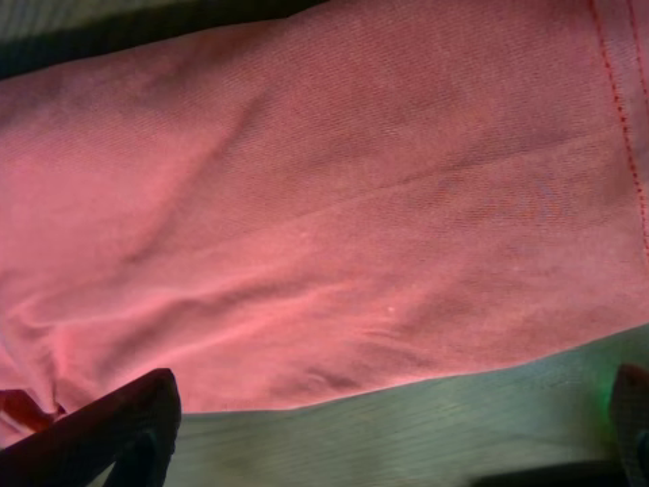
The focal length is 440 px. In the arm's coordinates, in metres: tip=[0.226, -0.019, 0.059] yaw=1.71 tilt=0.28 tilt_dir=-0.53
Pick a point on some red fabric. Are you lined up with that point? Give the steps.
Red fabric: at (348, 200)
Going straight down, the gripper lands at: (425, 235)
Error right in the picture ≈ -0.025 m
Error up in the picture ≈ 0.011 m
Picture right, in the arm's axes = (cos(yaw), sin(yaw)) = (cos(1.71), sin(1.71)) = (-0.139, 0.990)
Picture up, in the arm's axes = (-sin(yaw), cos(yaw)) = (-0.990, -0.139)
Move = error right * picture right + error up * picture up = -0.025 * (-0.139, 0.990) + 0.011 * (-0.990, -0.139) = (-0.007, -0.026) m
New position = tip + move = (0.226, -0.019) + (-0.007, -0.026) = (0.219, -0.045) m
Length of the move = sqrt((-0.007)^2 + (-0.026)^2) = 0.027 m
Lined up (within 0.02 m)? 0.027 >= 0.02, so no
